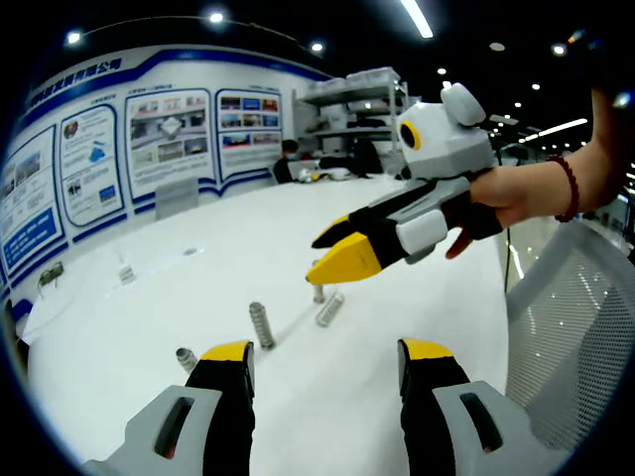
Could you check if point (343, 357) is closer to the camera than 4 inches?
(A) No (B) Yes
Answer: A
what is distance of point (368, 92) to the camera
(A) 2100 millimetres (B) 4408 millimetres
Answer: A
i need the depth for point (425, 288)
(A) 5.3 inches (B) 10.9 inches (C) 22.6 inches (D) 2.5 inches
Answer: B
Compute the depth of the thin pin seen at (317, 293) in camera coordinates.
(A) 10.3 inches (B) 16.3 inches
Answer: A
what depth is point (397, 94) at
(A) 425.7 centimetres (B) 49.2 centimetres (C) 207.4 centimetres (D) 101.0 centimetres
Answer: C
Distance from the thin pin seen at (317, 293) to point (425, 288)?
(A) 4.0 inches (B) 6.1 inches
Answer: B
